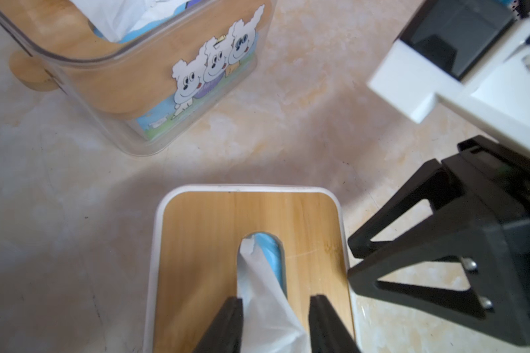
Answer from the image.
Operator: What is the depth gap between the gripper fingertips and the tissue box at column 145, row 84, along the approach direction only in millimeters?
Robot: ~94 mm
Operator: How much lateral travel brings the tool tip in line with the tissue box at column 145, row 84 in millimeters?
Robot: left by 83 mm
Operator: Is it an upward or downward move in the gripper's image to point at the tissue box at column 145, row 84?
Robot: up
